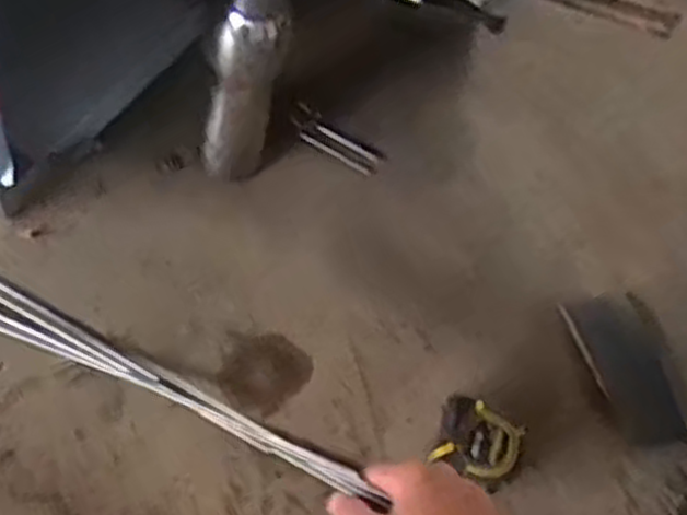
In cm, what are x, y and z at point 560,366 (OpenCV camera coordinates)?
(18.5, 10.0, 81.3)

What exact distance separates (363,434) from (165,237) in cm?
25.4

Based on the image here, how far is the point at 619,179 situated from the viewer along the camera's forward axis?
920 millimetres

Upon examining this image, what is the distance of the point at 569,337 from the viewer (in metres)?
0.833

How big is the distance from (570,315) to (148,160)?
0.418 m

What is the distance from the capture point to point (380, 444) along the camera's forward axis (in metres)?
0.743

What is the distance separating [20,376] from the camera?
2.268 ft

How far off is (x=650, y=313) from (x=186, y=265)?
0.426 meters

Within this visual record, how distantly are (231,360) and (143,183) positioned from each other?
0.201m

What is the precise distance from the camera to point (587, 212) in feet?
2.956

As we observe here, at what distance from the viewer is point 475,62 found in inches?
36.33

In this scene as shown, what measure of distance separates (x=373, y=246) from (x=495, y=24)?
23.3cm

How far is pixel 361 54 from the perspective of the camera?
0.945m

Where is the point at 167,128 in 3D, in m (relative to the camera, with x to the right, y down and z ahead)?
(-0.170, -0.122, 0.829)

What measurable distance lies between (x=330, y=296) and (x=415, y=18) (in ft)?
0.996

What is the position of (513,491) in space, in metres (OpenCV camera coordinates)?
(0.140, 0.201, 0.764)

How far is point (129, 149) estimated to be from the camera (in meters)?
0.825

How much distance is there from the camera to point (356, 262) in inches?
32.13
